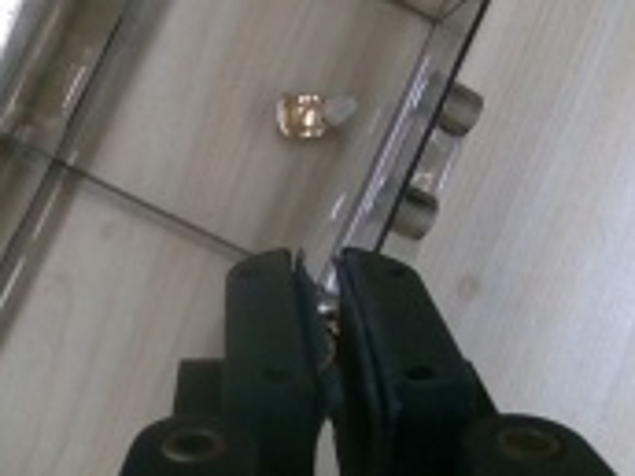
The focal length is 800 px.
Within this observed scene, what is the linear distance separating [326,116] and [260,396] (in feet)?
0.369

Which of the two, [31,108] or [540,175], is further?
[540,175]

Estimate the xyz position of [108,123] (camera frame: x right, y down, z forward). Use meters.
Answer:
(-0.046, -0.025, 0.175)

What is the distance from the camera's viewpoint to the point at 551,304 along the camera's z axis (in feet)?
0.646

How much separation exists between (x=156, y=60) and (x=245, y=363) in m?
0.115

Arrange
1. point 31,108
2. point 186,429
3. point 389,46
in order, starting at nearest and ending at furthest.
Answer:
point 186,429
point 31,108
point 389,46

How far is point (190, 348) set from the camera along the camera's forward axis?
0.176m

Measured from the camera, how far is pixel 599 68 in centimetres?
20.4

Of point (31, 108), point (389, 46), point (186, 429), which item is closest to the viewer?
point (186, 429)

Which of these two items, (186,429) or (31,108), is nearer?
(186,429)

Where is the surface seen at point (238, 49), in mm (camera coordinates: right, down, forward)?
(-18, -43, 183)

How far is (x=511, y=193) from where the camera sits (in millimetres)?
197

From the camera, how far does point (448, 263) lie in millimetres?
192

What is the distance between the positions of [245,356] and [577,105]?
0.146 metres

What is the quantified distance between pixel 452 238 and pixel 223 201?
0.055 m

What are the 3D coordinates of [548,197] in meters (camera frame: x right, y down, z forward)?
(0.055, -0.010, 0.199)

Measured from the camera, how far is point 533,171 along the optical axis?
7.80 inches

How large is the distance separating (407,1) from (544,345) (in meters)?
0.088

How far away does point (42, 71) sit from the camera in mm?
172

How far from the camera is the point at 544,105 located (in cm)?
20.0

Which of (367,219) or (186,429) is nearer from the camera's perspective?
(186,429)

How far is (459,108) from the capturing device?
0.176m

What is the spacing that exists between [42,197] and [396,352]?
113 millimetres
